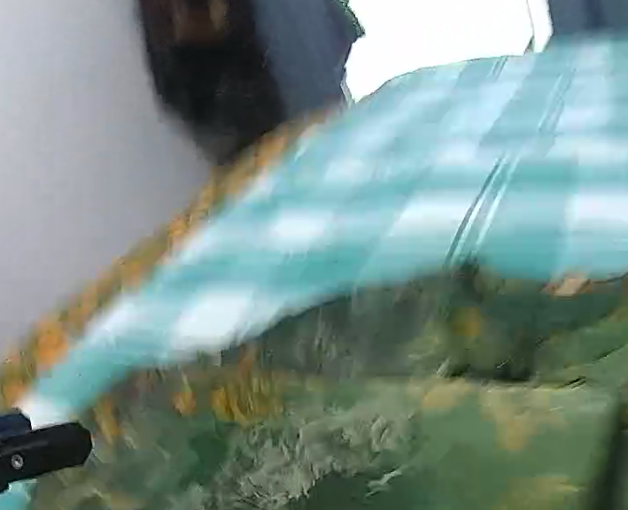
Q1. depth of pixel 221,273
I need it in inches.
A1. Somewhere near 25.6 inches.

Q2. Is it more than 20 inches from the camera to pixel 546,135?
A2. Yes.

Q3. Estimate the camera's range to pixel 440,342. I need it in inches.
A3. Close to 14.1 inches.

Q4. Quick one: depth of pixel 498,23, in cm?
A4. It's roughly 259.8 centimeters from the lens.

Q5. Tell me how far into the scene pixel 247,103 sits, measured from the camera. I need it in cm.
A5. The camera is 243.6 centimeters from pixel 247,103.

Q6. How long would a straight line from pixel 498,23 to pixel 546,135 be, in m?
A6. Close to 2.236 meters.

